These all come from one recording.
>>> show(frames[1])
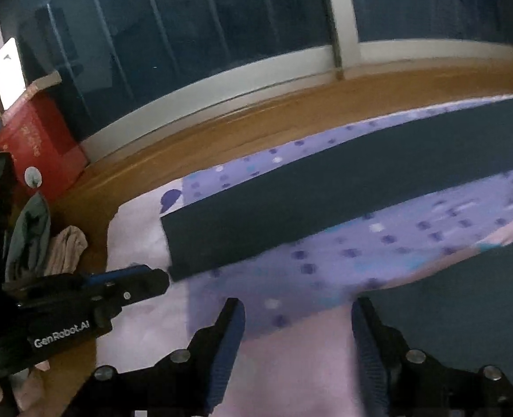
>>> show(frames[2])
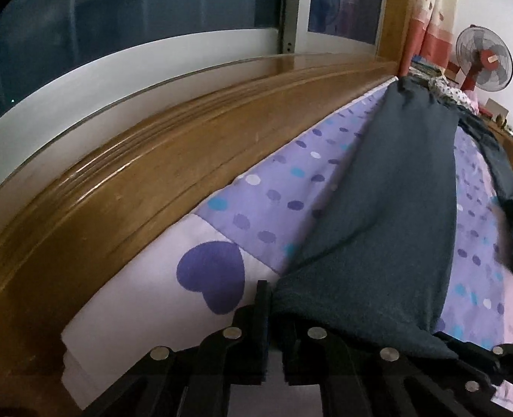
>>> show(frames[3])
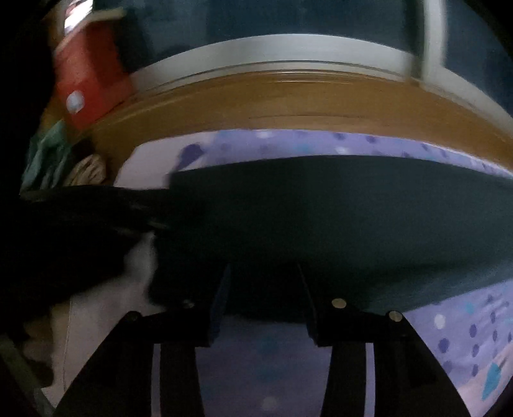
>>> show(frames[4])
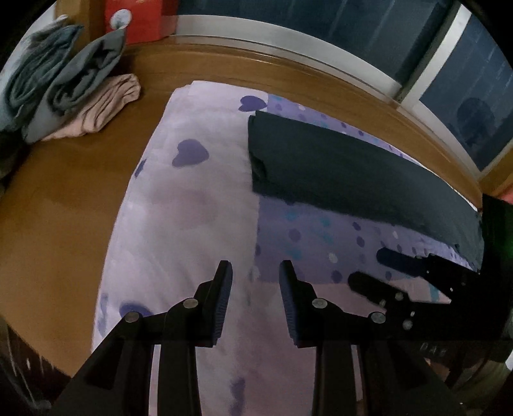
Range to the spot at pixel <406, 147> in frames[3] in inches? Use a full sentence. In camera coordinates, the spot at pixel <406, 147> in frames[3] has a depth of 6.7 inches.
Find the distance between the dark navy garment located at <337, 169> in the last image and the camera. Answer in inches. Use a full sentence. Along the camera's viewing axis, the dark navy garment located at <337, 169> in the last image is 9.1 inches out.
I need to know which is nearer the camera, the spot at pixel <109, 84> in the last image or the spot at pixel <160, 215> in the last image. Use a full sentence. Between the spot at pixel <109, 84> in the last image and the spot at pixel <160, 215> in the last image, the one that comes first in depth is the spot at pixel <160, 215> in the last image.
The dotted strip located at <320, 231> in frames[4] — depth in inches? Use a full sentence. The camera's distance to the dotted strip located at <320, 231> in frames[4] comes out to 7.4 inches.
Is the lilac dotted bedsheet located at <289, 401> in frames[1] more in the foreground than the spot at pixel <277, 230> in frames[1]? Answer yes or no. Yes.
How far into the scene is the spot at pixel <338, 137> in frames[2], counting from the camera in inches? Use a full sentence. The range from the camera to the spot at pixel <338, 137> in frames[2] is 10.6 inches.
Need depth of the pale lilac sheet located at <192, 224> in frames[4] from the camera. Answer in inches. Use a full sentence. The camera's distance to the pale lilac sheet located at <192, 224> in frames[4] comes out to 6.7 inches.
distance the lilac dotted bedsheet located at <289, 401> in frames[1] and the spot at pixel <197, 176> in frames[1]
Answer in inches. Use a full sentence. The straight-line distance between the lilac dotted bedsheet located at <289, 401> in frames[1] and the spot at pixel <197, 176> in frames[1] is 13.0 inches.
